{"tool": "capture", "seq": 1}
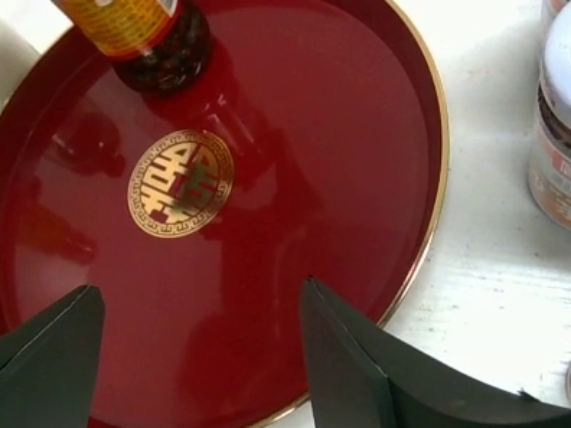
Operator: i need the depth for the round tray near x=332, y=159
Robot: 12 in
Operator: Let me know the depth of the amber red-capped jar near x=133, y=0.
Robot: 12 in
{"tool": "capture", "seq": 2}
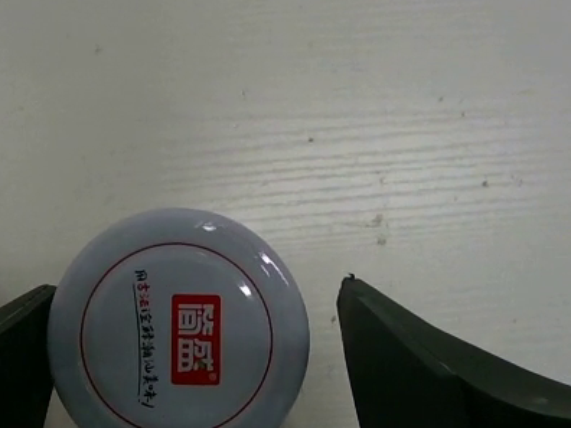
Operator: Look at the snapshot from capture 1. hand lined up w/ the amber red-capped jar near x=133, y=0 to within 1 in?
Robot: no
